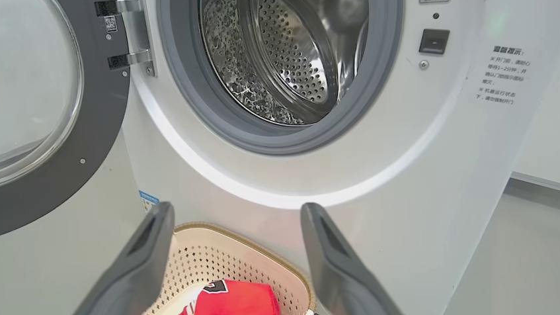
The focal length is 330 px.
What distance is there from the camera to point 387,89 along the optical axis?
381 mm

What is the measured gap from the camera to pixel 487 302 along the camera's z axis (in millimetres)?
642

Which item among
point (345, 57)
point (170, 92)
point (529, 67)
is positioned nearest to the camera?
point (529, 67)

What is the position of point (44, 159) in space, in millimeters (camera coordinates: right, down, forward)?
(-311, -2, 387)

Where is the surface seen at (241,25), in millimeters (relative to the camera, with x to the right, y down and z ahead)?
(-94, -309, 810)

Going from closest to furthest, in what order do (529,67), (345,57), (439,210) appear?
(529,67)
(439,210)
(345,57)

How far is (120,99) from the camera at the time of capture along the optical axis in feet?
1.59

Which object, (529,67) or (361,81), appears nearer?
(529,67)

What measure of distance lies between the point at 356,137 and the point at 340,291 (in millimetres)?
349

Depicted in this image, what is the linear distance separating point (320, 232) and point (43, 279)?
75.8 centimetres

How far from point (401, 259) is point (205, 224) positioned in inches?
12.58

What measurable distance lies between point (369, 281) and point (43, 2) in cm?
45.6

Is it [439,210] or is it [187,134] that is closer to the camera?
[439,210]

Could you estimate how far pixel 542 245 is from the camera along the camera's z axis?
800mm

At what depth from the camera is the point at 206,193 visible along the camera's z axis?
547mm

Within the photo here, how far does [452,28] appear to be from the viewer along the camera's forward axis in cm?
33.5

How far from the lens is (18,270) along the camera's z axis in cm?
60.7

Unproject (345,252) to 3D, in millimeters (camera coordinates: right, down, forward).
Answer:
(18, 27, 92)

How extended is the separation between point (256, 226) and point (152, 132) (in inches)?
9.60

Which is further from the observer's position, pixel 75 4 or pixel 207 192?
pixel 207 192

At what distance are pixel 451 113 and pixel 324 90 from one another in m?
0.49

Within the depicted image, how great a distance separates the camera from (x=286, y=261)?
51.1cm

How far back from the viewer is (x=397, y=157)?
0.40 metres
